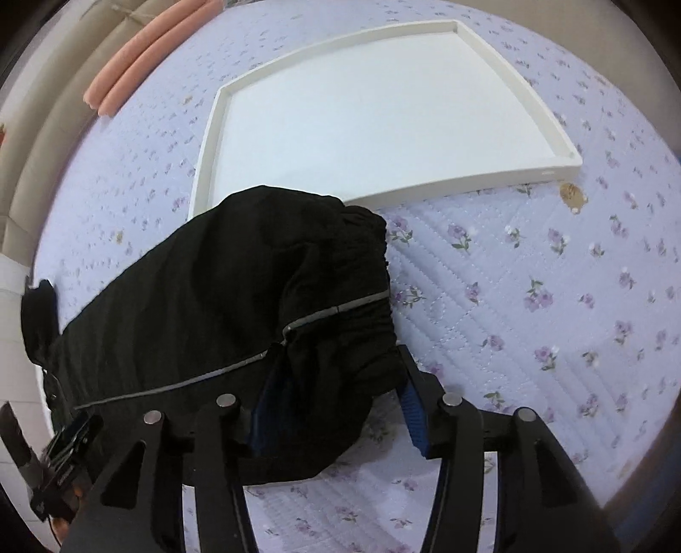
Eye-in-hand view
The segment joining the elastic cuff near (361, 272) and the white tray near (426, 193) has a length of 69 millimetres.
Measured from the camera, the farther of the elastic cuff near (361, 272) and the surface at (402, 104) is the surface at (402, 104).
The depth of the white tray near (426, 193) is 146 millimetres.
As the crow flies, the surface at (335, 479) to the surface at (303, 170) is 219 millimetres.
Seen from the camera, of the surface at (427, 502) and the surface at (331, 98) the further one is the surface at (331, 98).
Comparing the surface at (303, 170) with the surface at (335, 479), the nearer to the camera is the surface at (335, 479).
